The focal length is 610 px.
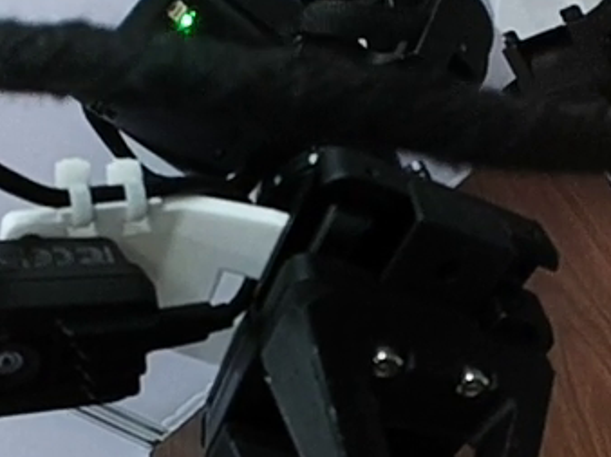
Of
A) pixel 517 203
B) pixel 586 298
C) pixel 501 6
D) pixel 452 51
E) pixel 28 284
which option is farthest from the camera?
pixel 517 203

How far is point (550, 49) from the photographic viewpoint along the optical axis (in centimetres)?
35.5

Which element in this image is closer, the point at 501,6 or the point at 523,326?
the point at 523,326

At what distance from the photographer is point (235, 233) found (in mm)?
143

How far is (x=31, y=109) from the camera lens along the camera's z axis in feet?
1.99

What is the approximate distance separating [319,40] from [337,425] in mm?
148

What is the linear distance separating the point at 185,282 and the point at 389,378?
0.186ft

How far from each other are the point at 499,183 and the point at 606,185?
0.13 metres

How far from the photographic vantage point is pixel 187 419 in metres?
0.81

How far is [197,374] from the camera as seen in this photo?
2.711 ft

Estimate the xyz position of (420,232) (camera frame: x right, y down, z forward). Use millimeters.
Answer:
(23, 1, 123)

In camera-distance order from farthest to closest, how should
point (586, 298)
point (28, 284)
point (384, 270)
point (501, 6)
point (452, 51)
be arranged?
point (586, 298) → point (501, 6) → point (452, 51) → point (384, 270) → point (28, 284)

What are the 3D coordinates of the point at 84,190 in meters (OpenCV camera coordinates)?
(-0.047, -0.009, 0.125)

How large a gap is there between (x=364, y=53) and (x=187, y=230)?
0.362ft

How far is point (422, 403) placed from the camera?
119 millimetres

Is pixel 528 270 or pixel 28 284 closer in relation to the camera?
pixel 28 284

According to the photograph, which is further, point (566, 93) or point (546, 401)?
point (566, 93)

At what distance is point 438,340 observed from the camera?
122 mm

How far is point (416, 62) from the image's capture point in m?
0.21

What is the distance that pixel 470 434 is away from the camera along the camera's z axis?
0.12m

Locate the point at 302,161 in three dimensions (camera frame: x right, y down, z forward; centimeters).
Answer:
(-0.1, -2.0, 18.6)

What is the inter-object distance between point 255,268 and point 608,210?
37.7 cm

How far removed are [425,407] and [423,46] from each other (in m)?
0.14
